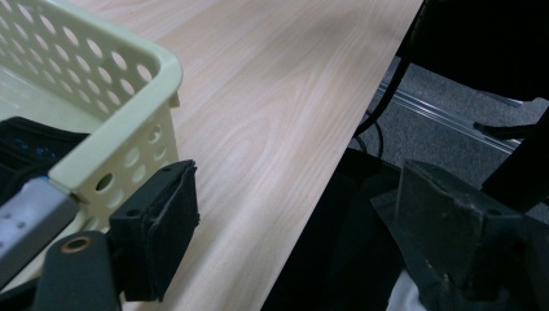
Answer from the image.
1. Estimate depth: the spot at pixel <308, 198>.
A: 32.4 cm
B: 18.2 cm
B
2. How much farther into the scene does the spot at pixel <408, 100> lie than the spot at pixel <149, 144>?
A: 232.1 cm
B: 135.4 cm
B
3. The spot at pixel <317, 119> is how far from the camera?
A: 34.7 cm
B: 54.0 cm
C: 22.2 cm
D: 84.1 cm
C
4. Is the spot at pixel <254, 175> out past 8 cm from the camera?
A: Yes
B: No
A
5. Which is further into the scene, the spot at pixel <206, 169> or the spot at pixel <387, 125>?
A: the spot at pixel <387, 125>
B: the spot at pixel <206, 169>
A
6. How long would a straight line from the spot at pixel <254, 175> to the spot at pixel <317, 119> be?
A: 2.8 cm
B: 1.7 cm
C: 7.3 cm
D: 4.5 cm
C
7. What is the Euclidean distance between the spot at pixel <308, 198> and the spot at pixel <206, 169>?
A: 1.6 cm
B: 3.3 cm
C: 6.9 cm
C
